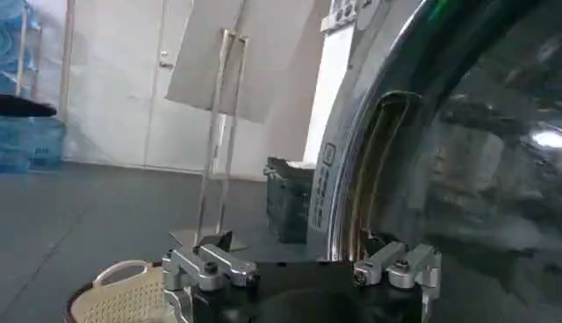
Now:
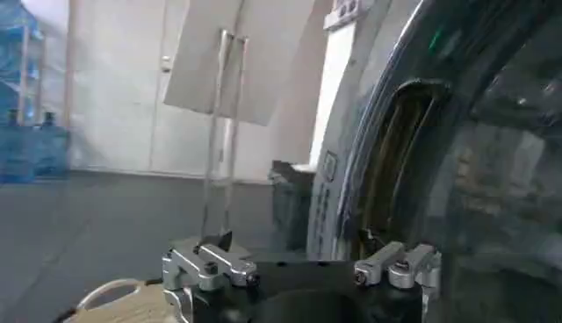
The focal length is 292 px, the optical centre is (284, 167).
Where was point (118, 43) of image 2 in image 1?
[116, 37]
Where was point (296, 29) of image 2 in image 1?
[294, 31]
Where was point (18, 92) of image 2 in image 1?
[15, 83]
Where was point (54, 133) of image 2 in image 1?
[49, 125]
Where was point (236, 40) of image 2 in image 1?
[237, 40]
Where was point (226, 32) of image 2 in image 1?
[228, 31]
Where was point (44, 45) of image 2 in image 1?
[41, 36]
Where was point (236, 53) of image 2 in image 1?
[237, 53]
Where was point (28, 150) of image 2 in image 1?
[24, 141]
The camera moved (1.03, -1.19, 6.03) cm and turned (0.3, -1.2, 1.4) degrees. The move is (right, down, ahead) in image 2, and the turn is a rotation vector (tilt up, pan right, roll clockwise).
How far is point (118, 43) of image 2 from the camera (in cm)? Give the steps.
Same point in image 1: (116, 37)
Lens distortion: small
Without the rotation = (116, 37) rotated by (-0.3, 1.2, -1.4) degrees = (121, 44)
Shift in x = 121 - 118 = 3 px, too small to triangulate
Depth by eye ~ 339.6 cm
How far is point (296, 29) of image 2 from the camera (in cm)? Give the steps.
Same point in image 1: (294, 31)
Lens distortion: small
Without the rotation = (294, 31) rotated by (-0.3, 1.2, -1.4) degrees = (297, 32)
Shift in y = 32 - 29 = 3 px, too small to triangulate
Depth by eye ~ 142.6 cm
